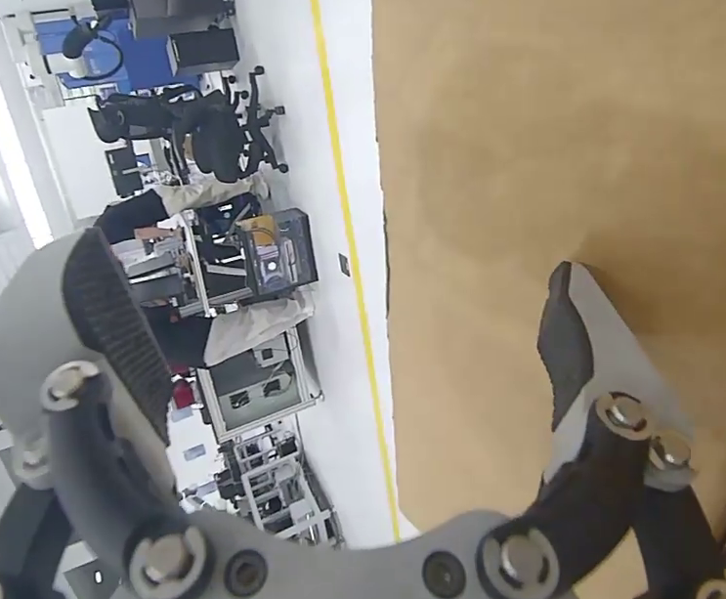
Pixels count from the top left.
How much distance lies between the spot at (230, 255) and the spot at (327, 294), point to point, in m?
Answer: 0.7m.
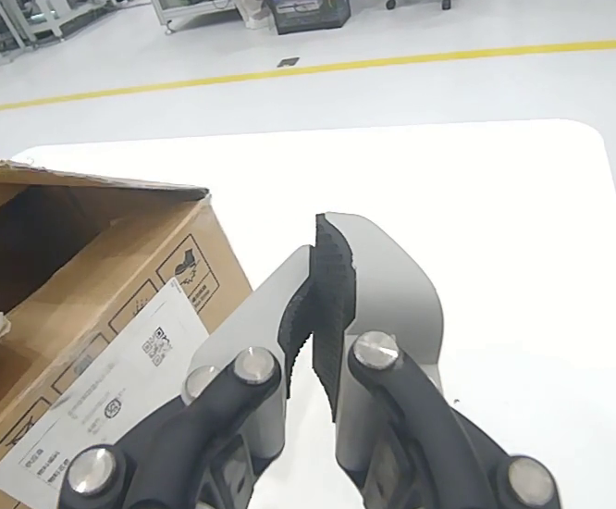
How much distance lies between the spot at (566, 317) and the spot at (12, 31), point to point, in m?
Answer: 5.6m.
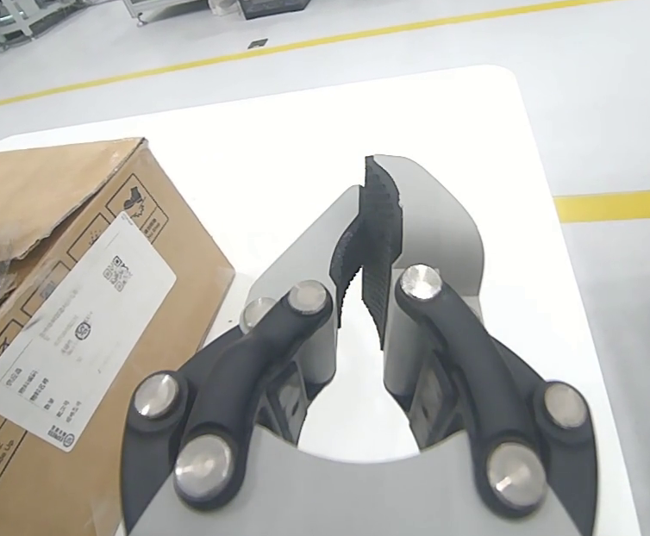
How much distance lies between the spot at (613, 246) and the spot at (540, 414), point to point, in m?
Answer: 1.1m.
